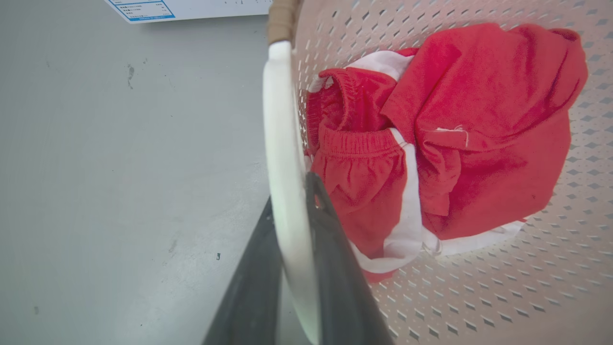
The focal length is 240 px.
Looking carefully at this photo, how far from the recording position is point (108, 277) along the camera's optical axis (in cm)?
34.9

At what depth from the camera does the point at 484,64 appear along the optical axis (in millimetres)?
204

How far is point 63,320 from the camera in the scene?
340mm

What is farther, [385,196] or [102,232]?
[102,232]

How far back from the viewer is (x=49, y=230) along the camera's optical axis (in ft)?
1.154

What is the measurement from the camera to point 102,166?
364 mm

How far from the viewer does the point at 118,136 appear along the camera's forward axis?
369 millimetres

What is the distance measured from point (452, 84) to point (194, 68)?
1.231 feet

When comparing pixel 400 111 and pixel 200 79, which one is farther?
pixel 200 79

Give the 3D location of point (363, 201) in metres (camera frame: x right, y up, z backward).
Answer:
(0.048, -0.030, -0.196)

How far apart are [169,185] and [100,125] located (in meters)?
0.153

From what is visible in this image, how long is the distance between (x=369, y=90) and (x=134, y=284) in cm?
43.3

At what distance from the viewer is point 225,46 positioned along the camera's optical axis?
38.9cm

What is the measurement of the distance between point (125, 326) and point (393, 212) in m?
0.433

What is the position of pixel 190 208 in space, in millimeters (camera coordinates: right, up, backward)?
(-182, -68, -365)

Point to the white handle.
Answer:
(282, 119)

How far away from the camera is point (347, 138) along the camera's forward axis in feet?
0.623
